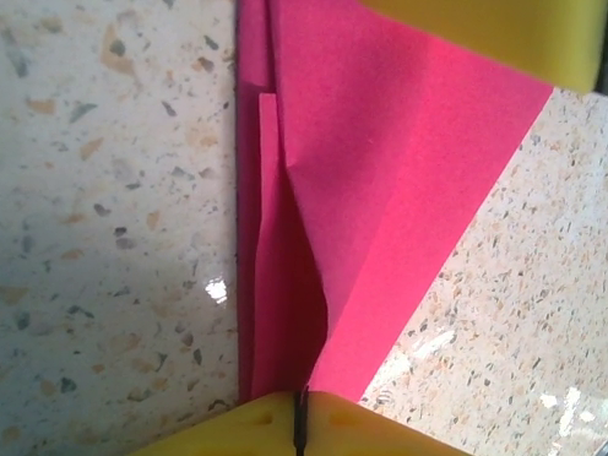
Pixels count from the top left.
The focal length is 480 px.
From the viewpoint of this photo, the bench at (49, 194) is 2.4in away.
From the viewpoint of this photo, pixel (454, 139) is 4.3in away.
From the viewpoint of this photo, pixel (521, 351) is 6.4in away.
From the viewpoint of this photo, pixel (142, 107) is 2.6in away.
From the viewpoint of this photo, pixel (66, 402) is 2.7in away.
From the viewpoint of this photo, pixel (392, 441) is 2.7in away.
